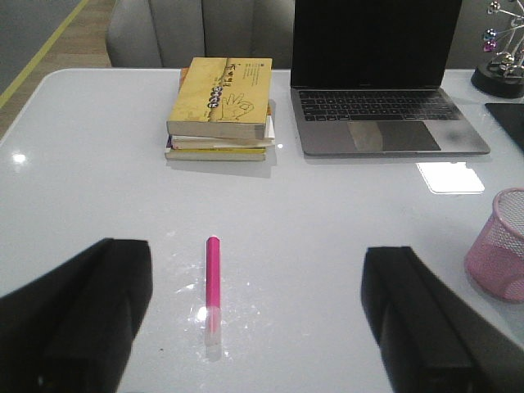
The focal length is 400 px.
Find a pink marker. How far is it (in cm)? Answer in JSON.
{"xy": [214, 318], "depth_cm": 42.3}
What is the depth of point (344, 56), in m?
0.756
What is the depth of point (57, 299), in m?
0.077
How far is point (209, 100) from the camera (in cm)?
62.6
